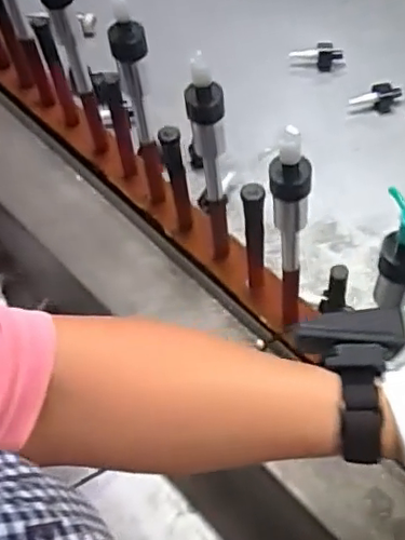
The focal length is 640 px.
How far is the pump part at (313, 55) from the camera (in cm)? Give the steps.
Opposite edges: (297, 64), (342, 49)
True span ≈ 6.5 cm
Span in the image = sqrt((342 - 297)^2 + (64 - 49)^2) = 47 px
Depth = focal length * true span / span in the image = 640 * 6.5 / 47 = 88.5 cm
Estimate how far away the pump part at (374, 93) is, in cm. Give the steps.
Opposite edges: (348, 100), (402, 92)
True span ≈ 7.2 cm
Span in the image = sqrt((402 - 348)^2 + (100 - 92)^2) = 55 px
Depth = focal length * true span / span in the image = 640 * 7.2 / 55 = 83.8 cm
